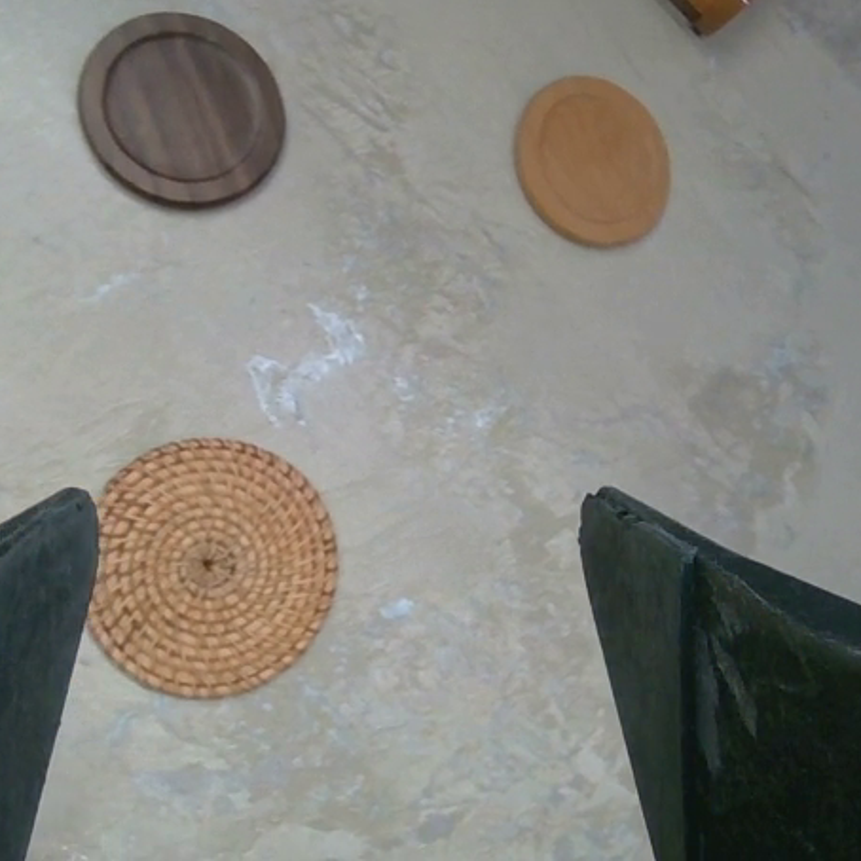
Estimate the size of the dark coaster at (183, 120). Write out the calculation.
True size ≈ 8.9 cm
Opposite edges: (80, 109), (283, 109)
Apparent size = 283 - 80 = 203 px
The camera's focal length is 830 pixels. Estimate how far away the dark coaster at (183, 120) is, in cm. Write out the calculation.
Depth = focal length × true size / apparent size = 830 × 8.9 / 203 = 36.4 cm
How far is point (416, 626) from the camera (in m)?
0.371
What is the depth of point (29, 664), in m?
0.116
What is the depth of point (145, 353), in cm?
34.9
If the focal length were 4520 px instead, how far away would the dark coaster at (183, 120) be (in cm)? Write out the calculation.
Depth = focal length × true size / apparent size = 4520 × 8.9 / 203 = 198.2 cm
